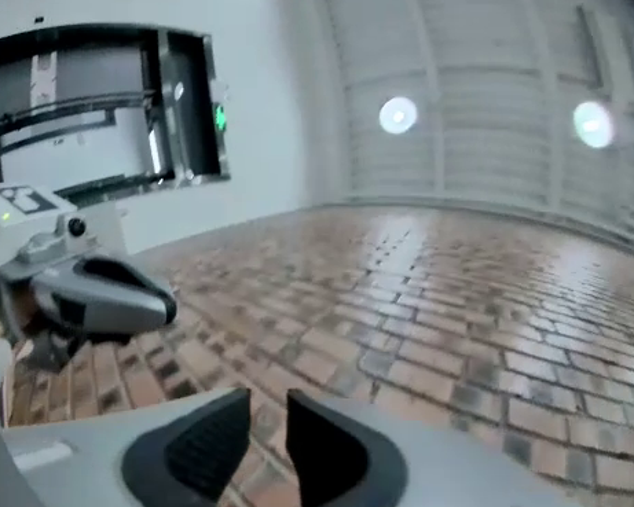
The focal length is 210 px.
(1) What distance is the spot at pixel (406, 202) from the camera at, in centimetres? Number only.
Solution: 326.8
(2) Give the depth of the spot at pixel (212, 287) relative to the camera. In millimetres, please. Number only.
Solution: 631
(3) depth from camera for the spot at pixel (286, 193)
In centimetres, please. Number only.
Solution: 298.4
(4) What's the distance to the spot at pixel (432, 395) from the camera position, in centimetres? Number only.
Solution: 25.5
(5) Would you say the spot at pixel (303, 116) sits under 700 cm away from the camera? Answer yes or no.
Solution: yes
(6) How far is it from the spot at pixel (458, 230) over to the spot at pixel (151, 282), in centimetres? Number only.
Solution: 164.5
